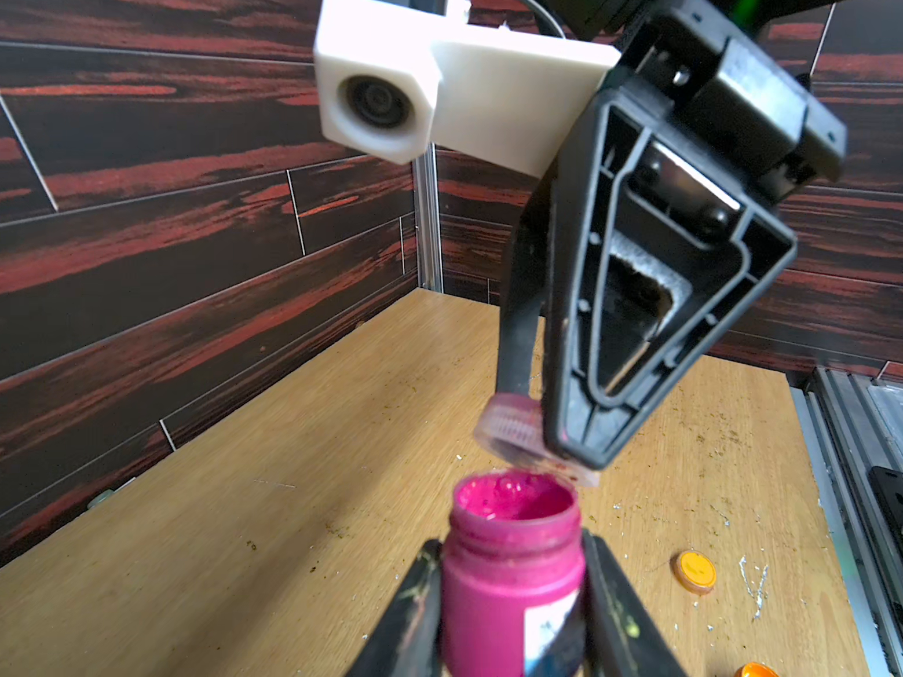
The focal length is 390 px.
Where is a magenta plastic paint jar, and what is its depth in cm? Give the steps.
Location: (513, 557)
Edges: (442, 573), (583, 574)
Size in the image = √((583 − 442)² + (574 − 573)²) = 141 px
Actual size ≈ 2.8 cm
Depth = focal length × actual size / size in the image = 390 × 2.8 / 141 = 7.7 cm
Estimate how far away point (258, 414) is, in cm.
50.0
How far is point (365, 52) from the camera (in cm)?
10.2
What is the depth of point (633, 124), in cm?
9.8
